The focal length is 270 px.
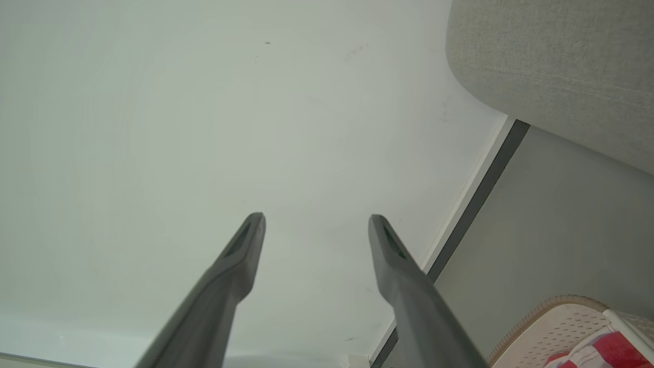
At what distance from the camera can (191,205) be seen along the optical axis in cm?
65.2

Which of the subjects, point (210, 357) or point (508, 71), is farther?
point (508, 71)

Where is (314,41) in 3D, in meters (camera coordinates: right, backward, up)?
(-0.025, -0.508, 0.266)

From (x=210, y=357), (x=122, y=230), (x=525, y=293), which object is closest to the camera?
(x=210, y=357)

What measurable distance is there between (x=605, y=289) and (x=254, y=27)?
73.9 cm

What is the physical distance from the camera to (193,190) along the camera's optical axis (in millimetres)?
633

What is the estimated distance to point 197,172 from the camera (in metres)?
0.61

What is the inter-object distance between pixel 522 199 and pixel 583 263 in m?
0.18

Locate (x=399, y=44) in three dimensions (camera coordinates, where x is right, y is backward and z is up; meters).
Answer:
(0.135, -0.519, 0.264)

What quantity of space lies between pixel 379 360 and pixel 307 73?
3.428ft

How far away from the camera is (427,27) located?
509 mm

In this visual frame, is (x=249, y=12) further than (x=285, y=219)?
No

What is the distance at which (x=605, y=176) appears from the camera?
1.420 feet

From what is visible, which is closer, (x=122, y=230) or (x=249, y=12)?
(x=249, y=12)

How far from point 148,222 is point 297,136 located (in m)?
0.46

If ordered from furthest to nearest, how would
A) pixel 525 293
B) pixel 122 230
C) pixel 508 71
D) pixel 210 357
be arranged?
pixel 122 230 → pixel 525 293 → pixel 508 71 → pixel 210 357

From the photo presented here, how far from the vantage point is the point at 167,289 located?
0.78 meters

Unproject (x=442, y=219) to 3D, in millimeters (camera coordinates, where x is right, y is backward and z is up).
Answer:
(312, -713, -97)

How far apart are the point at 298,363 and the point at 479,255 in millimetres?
829

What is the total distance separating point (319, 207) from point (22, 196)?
2.471 ft

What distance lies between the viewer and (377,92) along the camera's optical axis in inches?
21.91

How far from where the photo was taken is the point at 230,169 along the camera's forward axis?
61.3 centimetres

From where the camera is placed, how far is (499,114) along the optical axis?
0.60m
